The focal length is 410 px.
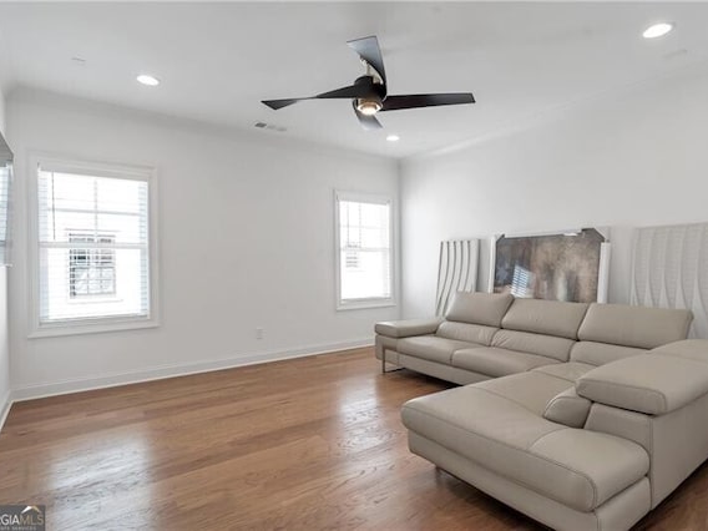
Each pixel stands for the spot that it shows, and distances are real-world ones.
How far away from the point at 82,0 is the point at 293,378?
3.53 meters

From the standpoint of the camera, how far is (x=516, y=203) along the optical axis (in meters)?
4.78

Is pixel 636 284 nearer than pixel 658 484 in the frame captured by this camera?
No

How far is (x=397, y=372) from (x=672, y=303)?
266 centimetres

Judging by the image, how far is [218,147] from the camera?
4.89m

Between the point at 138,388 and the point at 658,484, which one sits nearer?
the point at 658,484

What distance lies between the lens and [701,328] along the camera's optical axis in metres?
3.19

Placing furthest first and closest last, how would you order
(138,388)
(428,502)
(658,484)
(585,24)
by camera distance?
(138,388) > (585,24) > (428,502) > (658,484)

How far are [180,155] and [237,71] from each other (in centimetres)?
158

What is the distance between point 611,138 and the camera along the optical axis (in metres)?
3.87

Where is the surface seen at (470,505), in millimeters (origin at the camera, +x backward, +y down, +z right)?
(-2080, 1214, 591)

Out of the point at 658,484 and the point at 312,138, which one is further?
the point at 312,138

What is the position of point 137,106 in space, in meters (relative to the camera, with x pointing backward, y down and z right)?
(-4.26, -1.61, -2.18)

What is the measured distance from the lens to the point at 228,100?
407cm

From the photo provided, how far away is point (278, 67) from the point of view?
11.0 ft

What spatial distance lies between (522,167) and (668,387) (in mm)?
3414

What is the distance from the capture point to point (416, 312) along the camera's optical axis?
20.3 feet

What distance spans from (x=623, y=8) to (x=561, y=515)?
2.90 metres

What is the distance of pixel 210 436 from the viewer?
9.84 ft

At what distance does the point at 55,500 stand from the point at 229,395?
1726 millimetres

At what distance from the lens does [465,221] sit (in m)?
5.39

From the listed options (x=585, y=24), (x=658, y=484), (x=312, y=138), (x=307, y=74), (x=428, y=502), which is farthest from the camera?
(x=312, y=138)

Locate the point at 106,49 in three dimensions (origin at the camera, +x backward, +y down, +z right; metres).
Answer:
(-3.09, -1.58, -1.81)
